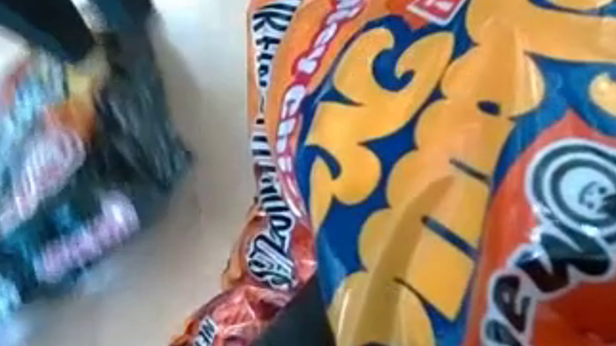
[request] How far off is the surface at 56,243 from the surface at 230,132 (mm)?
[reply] 68 millimetres
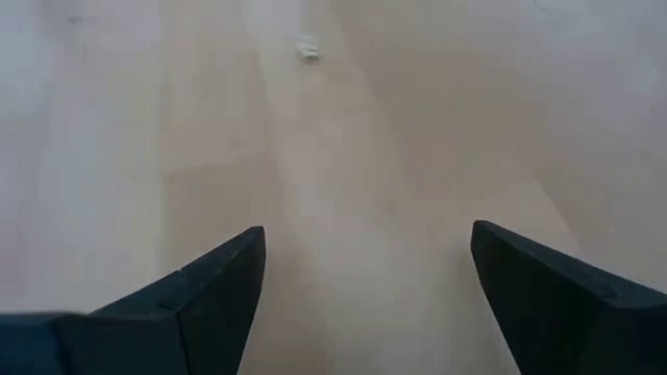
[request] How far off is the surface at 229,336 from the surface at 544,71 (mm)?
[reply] 174 millimetres
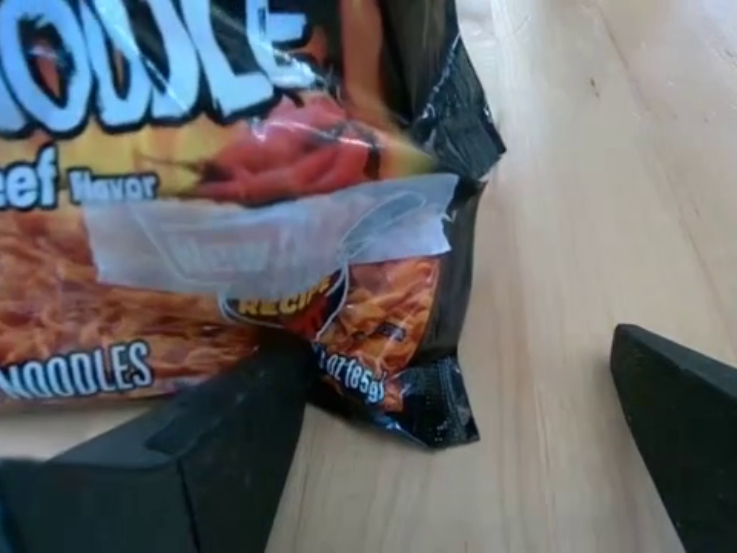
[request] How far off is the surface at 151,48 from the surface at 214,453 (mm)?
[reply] 53 millimetres
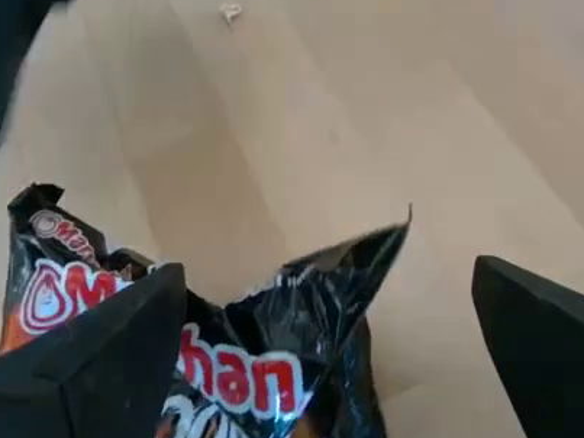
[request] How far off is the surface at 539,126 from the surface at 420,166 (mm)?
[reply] 44 millimetres
